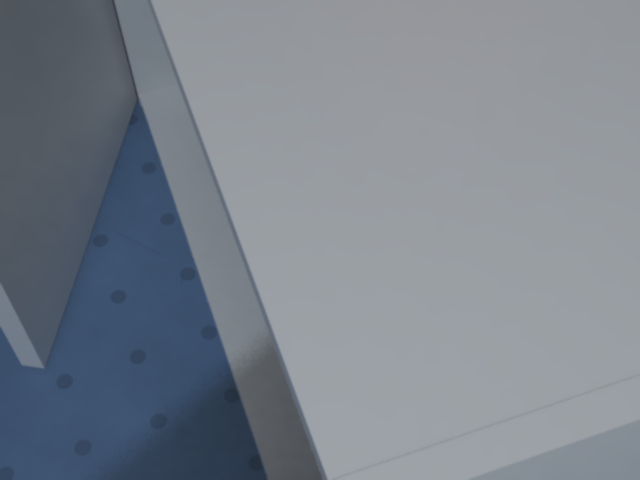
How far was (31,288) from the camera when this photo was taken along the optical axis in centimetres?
62.1

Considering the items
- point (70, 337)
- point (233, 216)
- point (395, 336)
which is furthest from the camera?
point (70, 337)

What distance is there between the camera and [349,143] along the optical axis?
37.3 centimetres

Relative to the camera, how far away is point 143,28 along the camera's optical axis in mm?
714

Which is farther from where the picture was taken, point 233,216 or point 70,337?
point 70,337

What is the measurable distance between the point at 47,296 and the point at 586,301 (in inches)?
15.41

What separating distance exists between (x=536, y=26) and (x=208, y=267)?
1.085ft

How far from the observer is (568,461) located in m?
0.323

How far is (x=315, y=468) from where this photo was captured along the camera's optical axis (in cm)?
60.8

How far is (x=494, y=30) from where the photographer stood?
399 millimetres

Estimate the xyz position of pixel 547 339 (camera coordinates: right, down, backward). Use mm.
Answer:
(67, 29, -330)

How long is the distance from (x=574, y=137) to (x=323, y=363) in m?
0.117

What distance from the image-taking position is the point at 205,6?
0.410 m

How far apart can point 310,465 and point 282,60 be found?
0.933 feet

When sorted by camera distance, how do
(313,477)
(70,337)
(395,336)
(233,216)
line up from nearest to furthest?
(395,336) → (233,216) → (313,477) → (70,337)

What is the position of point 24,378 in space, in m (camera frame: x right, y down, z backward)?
(-0.173, 0.081, -0.658)

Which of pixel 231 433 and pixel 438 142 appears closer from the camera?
pixel 438 142

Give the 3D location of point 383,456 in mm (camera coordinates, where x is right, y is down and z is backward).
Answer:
(18, 60, -311)

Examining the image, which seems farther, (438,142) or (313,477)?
(313,477)

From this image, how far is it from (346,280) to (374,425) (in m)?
0.049

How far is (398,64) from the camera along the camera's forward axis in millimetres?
392

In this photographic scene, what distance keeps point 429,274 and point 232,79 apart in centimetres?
10.3

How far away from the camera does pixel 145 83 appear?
29.69 inches
